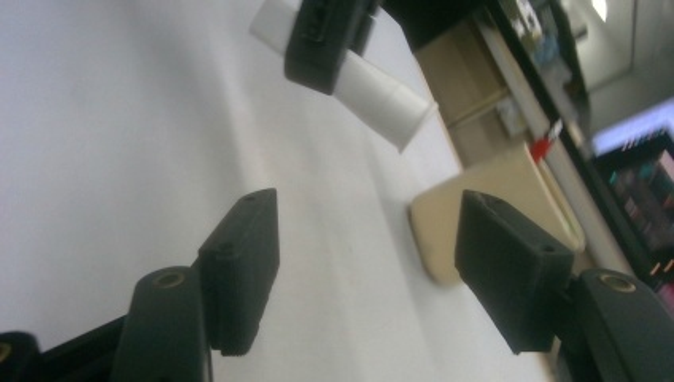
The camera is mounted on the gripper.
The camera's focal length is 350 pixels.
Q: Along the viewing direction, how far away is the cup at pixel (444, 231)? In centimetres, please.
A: 28.1cm
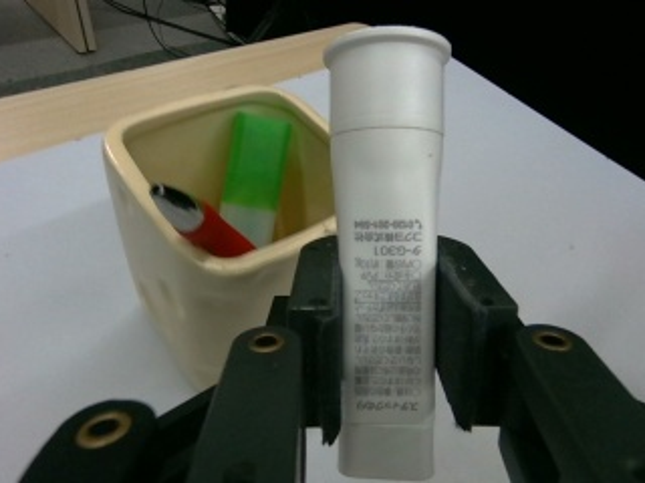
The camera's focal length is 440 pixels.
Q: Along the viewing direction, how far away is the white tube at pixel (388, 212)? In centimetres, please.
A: 7.6cm
